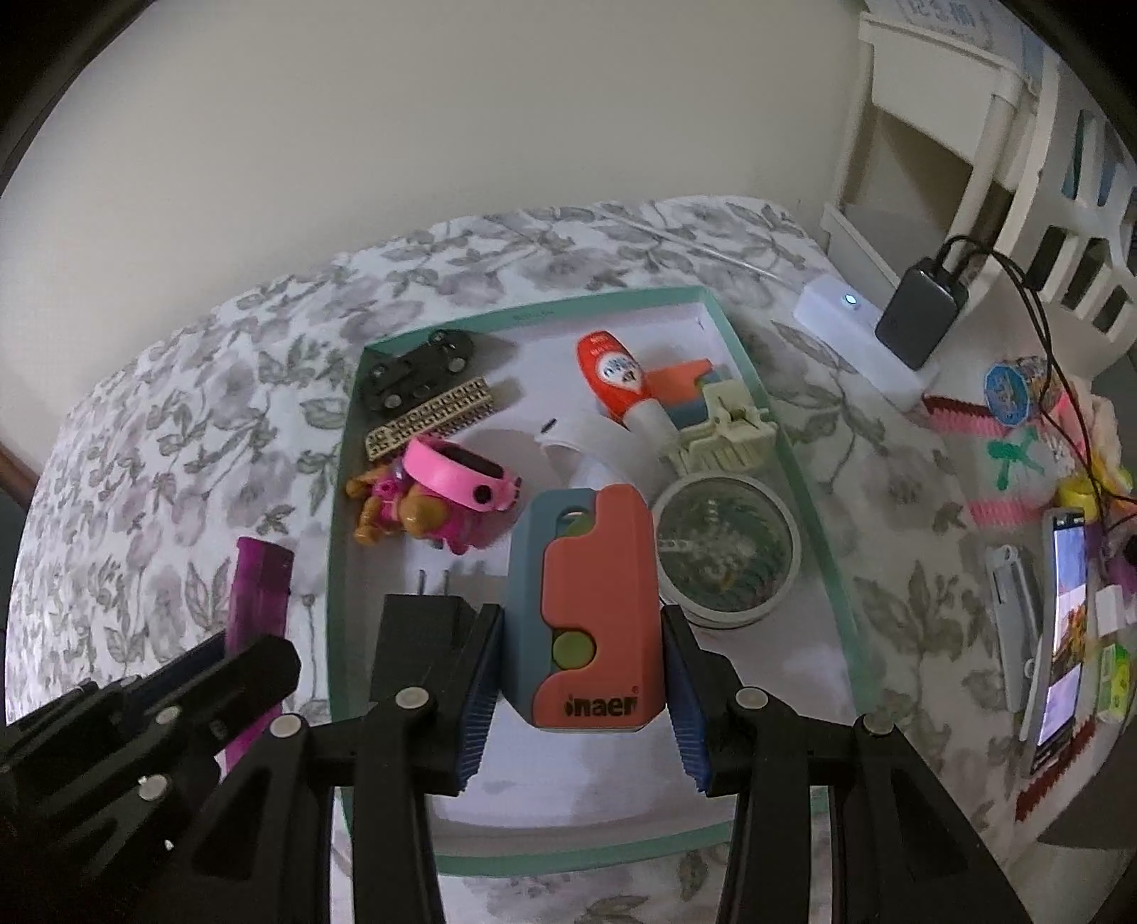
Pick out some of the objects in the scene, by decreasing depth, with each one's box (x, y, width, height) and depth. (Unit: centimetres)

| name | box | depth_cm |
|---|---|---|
| white power strip | [794, 275, 145, 136] | 24.3 |
| black toy car | [362, 329, 112, 93] | 23.2 |
| black power adapter | [875, 257, 91, 113] | 20.4 |
| red glue bottle | [577, 331, 102, 126] | 20.0 |
| pink toy figure | [346, 465, 135, 90] | 19.5 |
| white tape roll | [536, 414, 139, 91] | 18.4 |
| beige plastic clip | [669, 380, 108, 95] | 18.0 |
| white tray | [328, 289, 533, 586] | 15.7 |
| purple plastic stick | [225, 537, 68, 233] | 10.0 |

